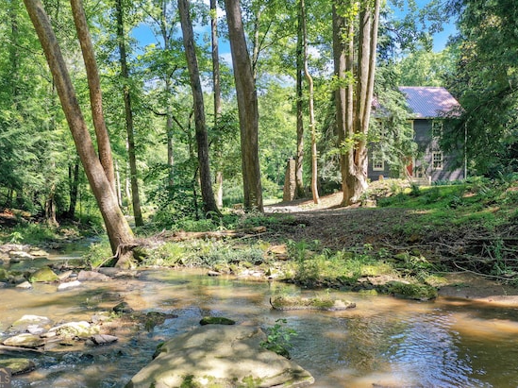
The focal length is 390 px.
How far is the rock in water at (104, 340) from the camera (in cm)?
424.6
